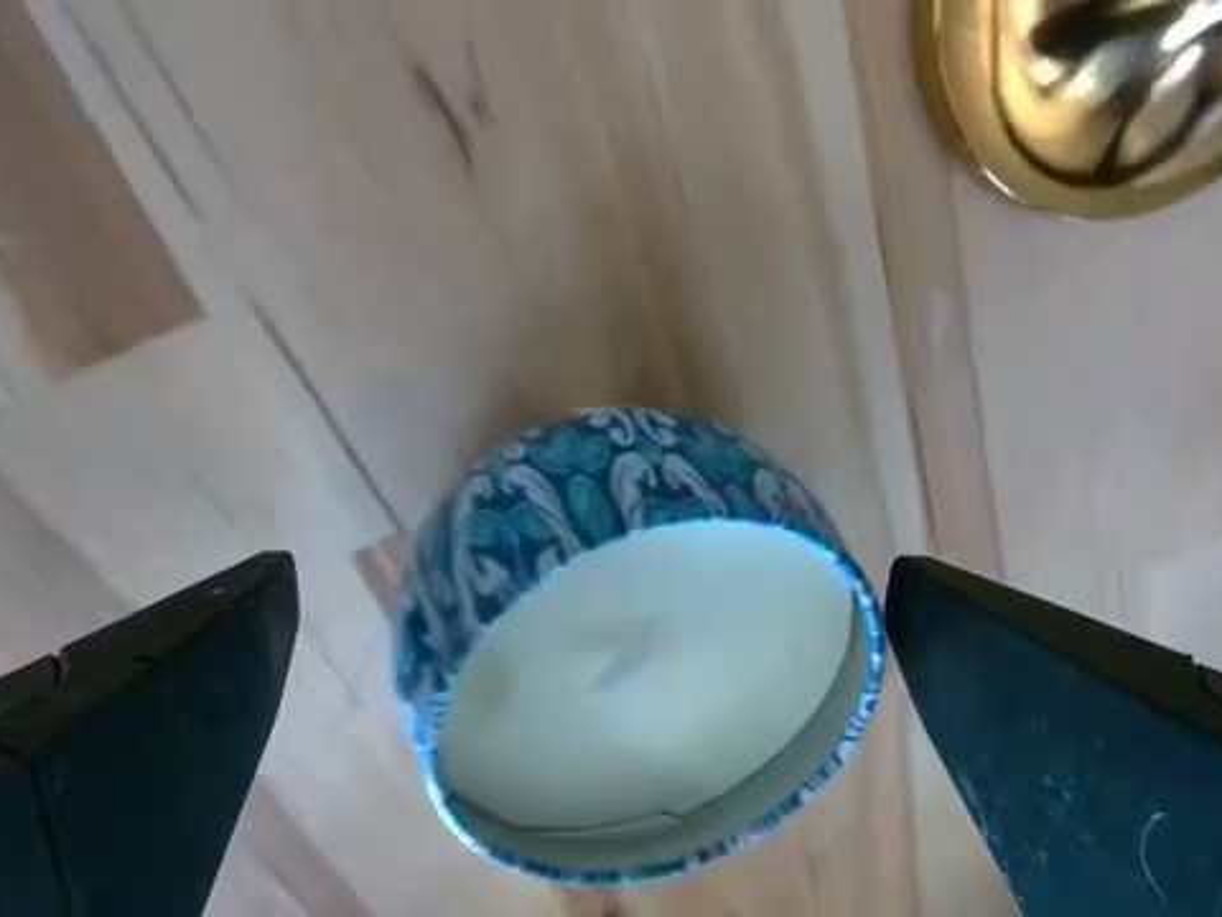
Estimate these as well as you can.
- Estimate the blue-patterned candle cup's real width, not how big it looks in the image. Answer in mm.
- The blue-patterned candle cup: about 52 mm.
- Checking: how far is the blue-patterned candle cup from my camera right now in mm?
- Looks like 102 mm.
